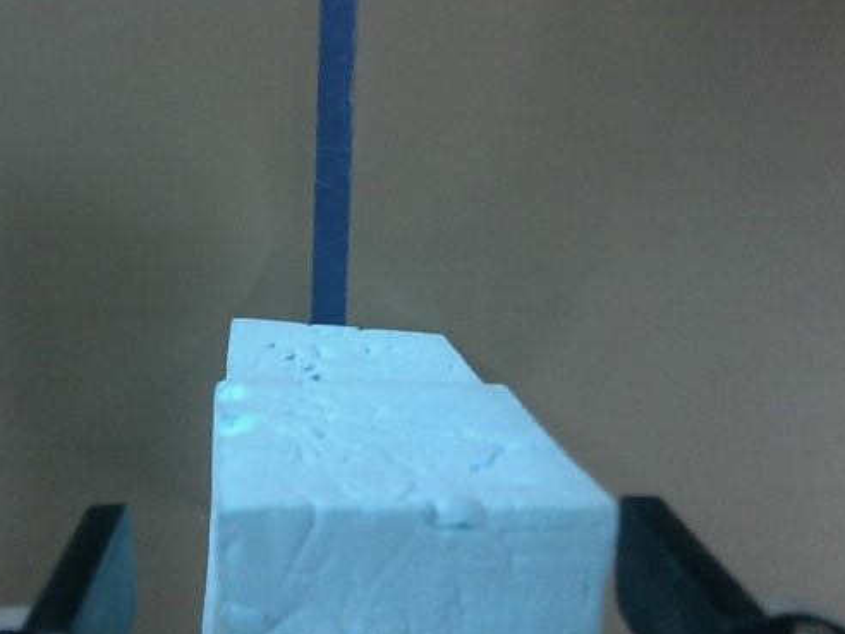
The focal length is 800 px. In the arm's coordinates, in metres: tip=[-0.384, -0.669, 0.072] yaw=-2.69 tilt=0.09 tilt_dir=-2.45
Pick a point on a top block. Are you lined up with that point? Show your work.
Top block: at (404, 504)
Spot straight below the gripper: (368, 519)
Offset right in the picture ≈ 0.001 m
Offset up in the picture ≈ 0.016 m
Picture right, in the arm's axes = (cos(yaw), sin(yaw)) = (cos(-2.69), sin(-2.69)) = (-0.900, -0.436)
Picture up, in the arm's axes = (-sin(yaw), cos(yaw)) = (0.436, -0.900)
Move = offset right × picture right + offset up × picture up = 0.001 × (-0.900, -0.436) + 0.016 × (0.436, -0.900) = (0.006, -0.015) m
New position = tip + move = (-0.384, -0.669) + (0.006, -0.015) = (-0.378, -0.684) m
Length of the move = √(0.006² + (-0.015)²) = 0.016 m
Lined up (within 0.02 m)? 0.016 < 0.02, so yes
